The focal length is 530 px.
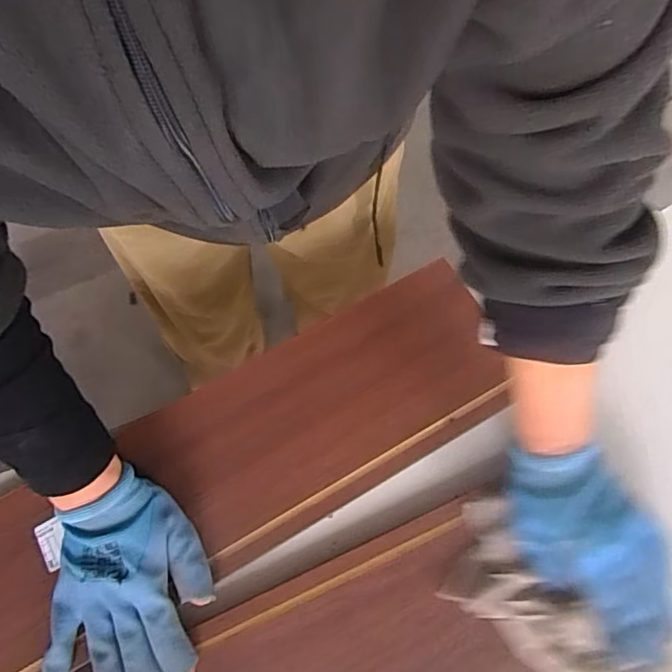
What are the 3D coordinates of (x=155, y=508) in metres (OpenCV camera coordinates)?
(-0.145, 0.139, 0.428)

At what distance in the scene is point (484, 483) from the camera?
0.470m

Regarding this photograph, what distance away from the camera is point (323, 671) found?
0.414 m

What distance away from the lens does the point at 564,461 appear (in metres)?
0.417

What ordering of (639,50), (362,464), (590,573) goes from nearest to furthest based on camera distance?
(639,50) < (590,573) < (362,464)

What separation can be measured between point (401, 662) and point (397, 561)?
2.87 inches

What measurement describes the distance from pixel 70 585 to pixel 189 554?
0.091 meters

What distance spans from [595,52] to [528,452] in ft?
0.968

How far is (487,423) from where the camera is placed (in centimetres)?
47.8

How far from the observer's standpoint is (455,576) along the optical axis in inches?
16.98

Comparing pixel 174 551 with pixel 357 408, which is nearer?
pixel 174 551

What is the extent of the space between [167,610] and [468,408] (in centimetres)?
30.0

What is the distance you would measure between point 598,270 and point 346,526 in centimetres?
29.7

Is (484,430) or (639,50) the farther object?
(484,430)

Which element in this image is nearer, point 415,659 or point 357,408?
point 415,659

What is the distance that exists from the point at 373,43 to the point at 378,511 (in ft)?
1.236

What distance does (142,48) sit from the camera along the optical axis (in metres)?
0.207

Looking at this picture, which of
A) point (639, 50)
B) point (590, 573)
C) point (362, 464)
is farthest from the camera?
point (362, 464)

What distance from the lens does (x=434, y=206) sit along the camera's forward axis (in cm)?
133.7

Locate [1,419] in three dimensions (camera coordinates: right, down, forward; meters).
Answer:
(-0.229, 0.058, 0.364)

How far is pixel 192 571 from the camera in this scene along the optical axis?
1.407 feet

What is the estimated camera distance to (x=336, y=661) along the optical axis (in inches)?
16.41

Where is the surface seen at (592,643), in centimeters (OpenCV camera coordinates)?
(19.3, 23.1, 39.8)
